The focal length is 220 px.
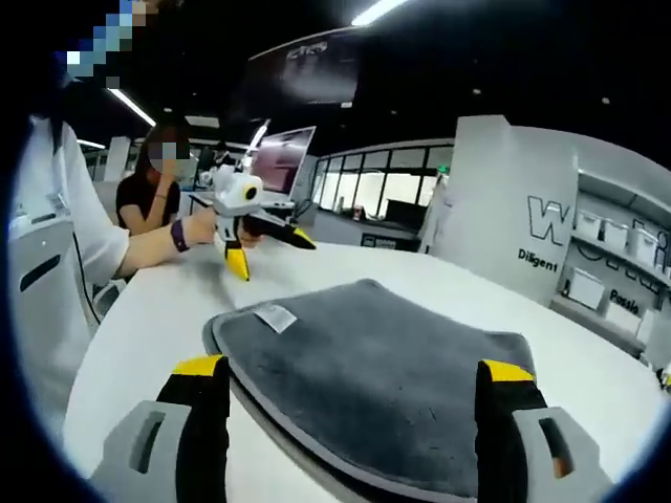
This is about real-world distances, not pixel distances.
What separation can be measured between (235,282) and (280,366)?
23.2 cm

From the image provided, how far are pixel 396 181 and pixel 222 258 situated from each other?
405.7 cm

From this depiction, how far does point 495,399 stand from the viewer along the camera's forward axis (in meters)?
0.06

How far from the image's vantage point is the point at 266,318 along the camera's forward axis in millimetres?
265

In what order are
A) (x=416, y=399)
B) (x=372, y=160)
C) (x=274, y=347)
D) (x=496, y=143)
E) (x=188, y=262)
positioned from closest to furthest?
(x=416, y=399)
(x=274, y=347)
(x=188, y=262)
(x=496, y=143)
(x=372, y=160)

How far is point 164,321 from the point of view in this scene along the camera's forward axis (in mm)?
194

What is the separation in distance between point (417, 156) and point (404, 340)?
160.52 inches

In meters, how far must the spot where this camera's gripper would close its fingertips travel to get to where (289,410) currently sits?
0.09

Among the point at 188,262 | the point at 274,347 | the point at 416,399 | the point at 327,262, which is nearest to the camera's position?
the point at 416,399

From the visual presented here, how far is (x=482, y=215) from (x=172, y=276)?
9.235 feet

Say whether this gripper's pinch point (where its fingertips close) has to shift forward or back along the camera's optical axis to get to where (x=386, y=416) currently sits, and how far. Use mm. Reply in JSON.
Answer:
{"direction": "forward", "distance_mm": 28}

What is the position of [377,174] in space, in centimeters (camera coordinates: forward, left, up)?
(436.2, -60.2, 183.3)

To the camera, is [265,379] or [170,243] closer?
[265,379]

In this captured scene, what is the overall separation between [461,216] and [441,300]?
2.36 metres

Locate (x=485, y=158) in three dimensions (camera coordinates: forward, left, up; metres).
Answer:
(2.151, -1.704, 1.287)

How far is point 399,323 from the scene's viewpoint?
34.0 centimetres

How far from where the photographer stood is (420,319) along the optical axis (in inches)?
14.55

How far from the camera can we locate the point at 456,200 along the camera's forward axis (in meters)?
2.48

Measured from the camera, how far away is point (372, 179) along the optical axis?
447.1cm

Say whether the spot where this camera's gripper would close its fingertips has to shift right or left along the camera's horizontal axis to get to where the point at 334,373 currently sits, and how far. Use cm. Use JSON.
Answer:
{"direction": "left", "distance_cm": 2.6}

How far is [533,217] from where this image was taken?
1803 mm

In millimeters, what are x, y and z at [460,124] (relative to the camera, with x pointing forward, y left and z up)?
(2290, -1514, 1871)

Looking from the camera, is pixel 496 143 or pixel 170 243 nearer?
pixel 170 243

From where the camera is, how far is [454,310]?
0.46 meters

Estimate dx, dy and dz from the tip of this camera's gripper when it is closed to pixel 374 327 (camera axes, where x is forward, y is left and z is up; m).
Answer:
(0.184, -0.026, -0.041)

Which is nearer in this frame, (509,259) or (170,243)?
(170,243)

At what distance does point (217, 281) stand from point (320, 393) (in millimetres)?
290
